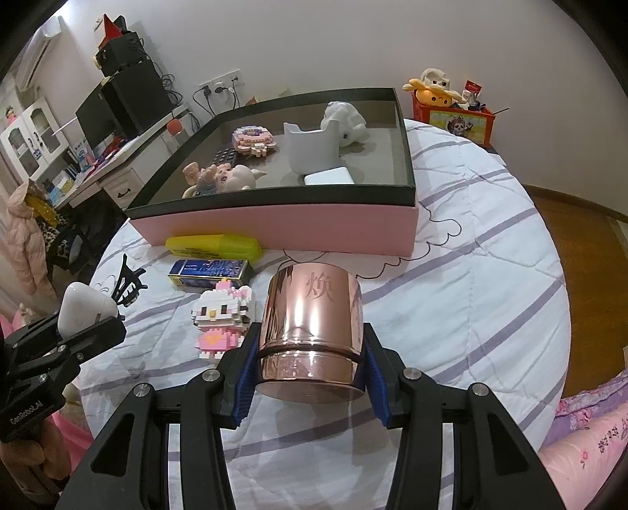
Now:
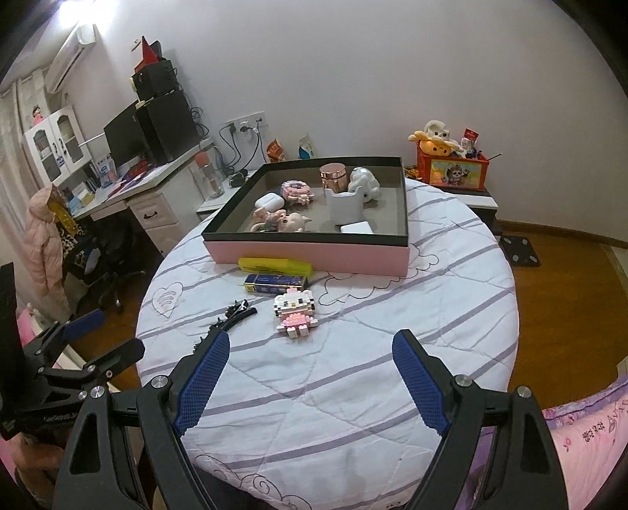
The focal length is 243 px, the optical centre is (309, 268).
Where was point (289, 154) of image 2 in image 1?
hidden
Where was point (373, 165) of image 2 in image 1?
[357, 100]
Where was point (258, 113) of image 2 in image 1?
[233, 72]
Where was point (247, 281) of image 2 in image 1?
[173, 271]
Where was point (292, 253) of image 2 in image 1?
[226, 225]
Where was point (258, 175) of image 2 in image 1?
[210, 128]
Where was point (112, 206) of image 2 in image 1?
[86, 190]
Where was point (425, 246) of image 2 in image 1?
[438, 206]
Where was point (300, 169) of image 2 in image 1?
[264, 114]
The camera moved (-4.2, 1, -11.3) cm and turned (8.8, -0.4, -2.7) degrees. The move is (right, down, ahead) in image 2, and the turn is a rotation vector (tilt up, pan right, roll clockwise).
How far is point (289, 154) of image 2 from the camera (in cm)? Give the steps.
In image 1: hidden, so can't triangulate
Depth ~ 125.1 cm
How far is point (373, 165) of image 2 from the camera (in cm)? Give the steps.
In image 1: (357, 100)
Lens distortion: too large to triangulate
Depth ~ 40.8 cm
